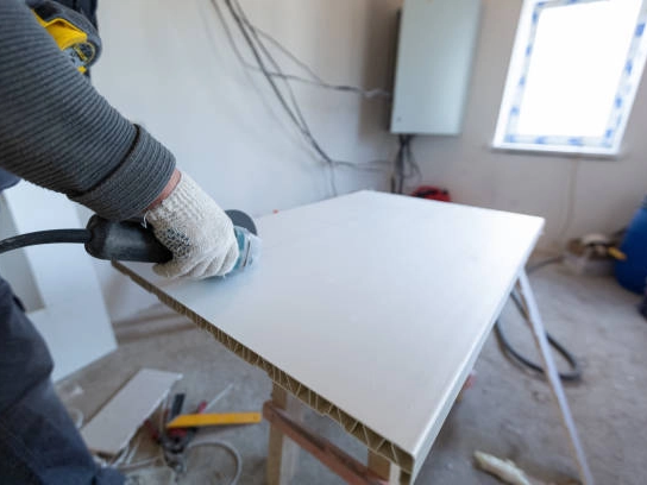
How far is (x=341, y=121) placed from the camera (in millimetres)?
2177

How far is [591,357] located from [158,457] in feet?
5.52

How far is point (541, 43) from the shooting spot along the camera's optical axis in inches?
83.3

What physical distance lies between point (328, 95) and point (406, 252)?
1655 mm

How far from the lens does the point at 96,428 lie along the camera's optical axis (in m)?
0.95

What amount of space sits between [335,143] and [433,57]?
859 millimetres

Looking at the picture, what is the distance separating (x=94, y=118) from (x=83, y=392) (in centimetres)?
121

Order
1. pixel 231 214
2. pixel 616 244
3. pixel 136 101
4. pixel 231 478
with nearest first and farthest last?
1. pixel 231 214
2. pixel 231 478
3. pixel 136 101
4. pixel 616 244

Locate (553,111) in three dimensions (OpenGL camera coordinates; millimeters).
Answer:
(1654, 945, -2199)

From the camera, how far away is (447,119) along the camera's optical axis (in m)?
2.32

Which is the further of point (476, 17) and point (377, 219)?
point (476, 17)

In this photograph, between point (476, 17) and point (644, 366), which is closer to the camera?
point (644, 366)

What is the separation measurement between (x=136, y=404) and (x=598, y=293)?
2.41 metres

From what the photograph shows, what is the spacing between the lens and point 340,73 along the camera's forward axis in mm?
2028

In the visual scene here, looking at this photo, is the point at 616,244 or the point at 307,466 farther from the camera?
the point at 616,244

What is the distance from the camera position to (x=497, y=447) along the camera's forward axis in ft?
3.11

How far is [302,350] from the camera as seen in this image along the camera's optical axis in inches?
15.6

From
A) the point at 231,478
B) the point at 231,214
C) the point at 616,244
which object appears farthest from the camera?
the point at 616,244

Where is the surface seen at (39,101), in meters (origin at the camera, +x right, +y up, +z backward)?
(-0.25, 0.12, -0.27)

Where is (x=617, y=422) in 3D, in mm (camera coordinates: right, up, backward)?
(985, -604, -1025)

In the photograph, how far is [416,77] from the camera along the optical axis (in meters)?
2.11

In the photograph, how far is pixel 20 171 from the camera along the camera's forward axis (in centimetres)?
29

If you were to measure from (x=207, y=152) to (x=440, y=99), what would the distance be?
171 centimetres
